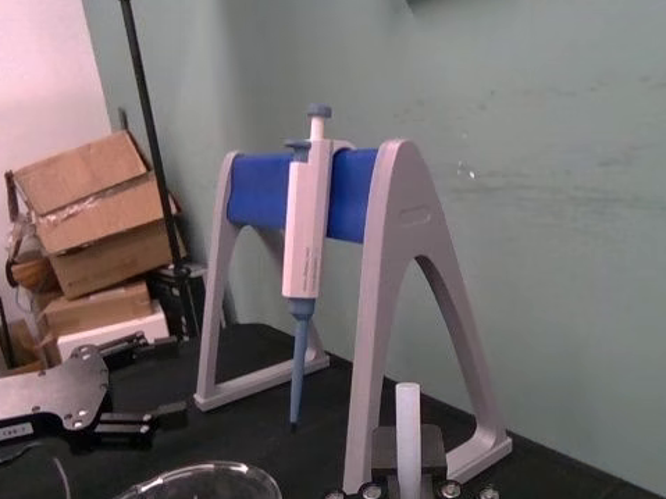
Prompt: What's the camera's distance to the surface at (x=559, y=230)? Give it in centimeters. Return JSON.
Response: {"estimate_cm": 69.6}

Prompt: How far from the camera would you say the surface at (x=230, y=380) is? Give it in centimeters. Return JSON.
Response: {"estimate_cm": 69.4}

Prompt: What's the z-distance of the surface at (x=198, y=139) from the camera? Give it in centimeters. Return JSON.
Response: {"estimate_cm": 163.9}

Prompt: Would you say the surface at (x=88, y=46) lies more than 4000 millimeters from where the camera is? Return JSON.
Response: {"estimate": false}

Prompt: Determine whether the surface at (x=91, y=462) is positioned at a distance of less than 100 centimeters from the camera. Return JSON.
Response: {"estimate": true}

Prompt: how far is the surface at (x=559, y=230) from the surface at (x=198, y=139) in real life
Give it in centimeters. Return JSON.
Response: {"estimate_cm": 120.7}

